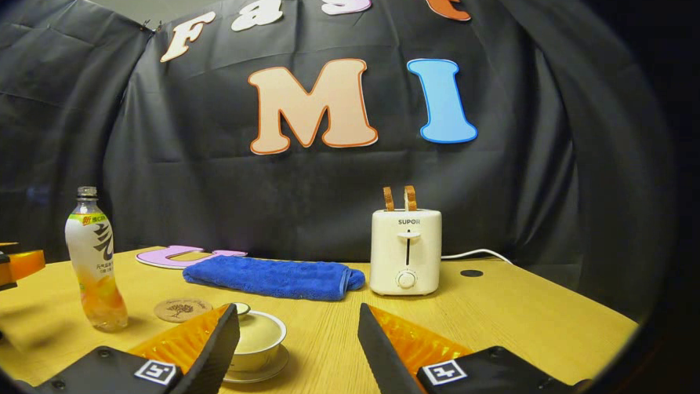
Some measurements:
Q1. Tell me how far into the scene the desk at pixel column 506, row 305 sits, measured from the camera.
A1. 32.1 centimetres

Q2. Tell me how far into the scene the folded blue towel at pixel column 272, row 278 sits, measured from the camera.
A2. 45.9 centimetres

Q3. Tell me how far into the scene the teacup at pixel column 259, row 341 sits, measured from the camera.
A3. 17.4 centimetres

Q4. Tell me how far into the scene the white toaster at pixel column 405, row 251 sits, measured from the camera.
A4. 42.0 centimetres

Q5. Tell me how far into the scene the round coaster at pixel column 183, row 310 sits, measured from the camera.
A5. 28.6 centimetres

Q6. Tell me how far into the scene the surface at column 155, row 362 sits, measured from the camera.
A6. 5.1 centimetres

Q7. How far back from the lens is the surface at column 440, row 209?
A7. 65.6 centimetres

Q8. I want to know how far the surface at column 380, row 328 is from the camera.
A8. 11.6 centimetres

